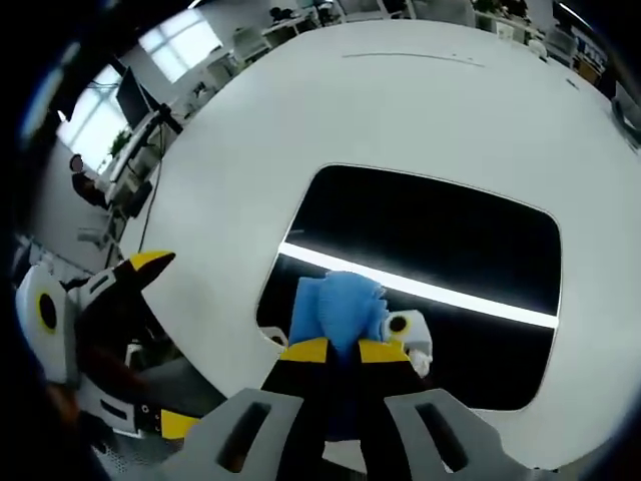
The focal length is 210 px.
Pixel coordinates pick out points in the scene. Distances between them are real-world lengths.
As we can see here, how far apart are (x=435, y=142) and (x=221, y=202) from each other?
24.9 cm

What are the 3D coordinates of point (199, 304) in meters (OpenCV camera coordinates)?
(-0.141, 0.063, 0.184)

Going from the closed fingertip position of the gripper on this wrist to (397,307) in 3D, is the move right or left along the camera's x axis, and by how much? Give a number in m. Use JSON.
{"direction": "right", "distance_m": 0.030}

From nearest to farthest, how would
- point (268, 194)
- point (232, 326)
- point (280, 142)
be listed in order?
point (232, 326) → point (268, 194) → point (280, 142)

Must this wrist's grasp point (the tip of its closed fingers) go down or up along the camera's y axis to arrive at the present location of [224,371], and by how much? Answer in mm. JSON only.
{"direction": "down", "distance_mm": 61}

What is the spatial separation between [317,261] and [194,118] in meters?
0.668

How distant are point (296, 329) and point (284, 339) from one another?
0.105 ft

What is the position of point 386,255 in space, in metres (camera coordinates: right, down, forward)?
(0.037, 0.007, 0.144)

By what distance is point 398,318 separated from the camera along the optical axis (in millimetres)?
118

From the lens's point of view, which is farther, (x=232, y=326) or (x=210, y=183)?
(x=210, y=183)

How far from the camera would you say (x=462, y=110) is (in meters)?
0.181

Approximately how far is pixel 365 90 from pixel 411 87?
0.067 m

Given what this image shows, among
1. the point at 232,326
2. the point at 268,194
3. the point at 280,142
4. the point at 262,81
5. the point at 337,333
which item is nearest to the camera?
the point at 337,333

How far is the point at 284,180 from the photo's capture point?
208 millimetres

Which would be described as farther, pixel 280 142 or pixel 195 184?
pixel 195 184

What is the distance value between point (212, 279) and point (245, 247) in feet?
0.171

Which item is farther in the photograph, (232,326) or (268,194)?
(268,194)

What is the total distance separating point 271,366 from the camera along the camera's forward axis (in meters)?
0.141

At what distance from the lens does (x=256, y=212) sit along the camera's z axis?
0.203 meters

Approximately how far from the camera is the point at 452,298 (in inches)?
4.69

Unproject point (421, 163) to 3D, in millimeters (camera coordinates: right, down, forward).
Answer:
(79, -73, 169)

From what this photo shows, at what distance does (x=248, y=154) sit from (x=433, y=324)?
0.924 feet

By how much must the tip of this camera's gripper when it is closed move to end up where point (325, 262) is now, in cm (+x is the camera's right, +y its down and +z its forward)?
(-1.7, -4.2, 2.8)

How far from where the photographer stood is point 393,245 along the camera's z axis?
145 millimetres

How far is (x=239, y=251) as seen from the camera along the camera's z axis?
7.54 inches

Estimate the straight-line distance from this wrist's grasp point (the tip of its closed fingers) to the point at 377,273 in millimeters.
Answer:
43

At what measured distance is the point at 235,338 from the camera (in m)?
0.159
